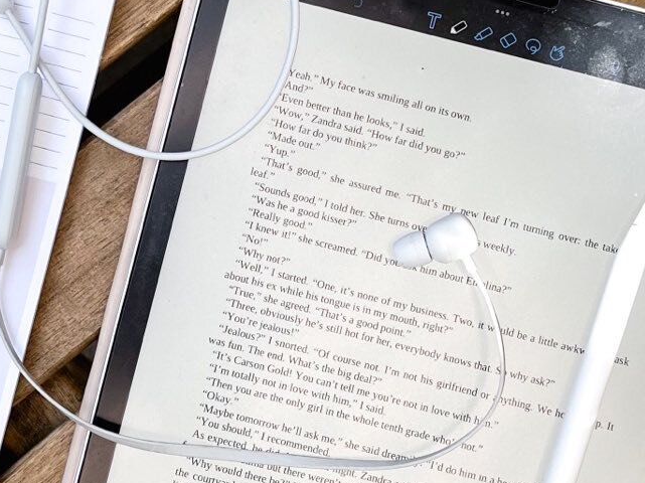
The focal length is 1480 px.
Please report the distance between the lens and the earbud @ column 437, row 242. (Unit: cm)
41.9
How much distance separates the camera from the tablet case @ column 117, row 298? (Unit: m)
0.440
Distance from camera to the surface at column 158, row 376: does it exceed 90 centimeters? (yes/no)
no
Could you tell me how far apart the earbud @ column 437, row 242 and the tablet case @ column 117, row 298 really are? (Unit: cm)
9.6
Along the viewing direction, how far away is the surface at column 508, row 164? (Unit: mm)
441
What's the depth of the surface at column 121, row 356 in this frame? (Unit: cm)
43.6
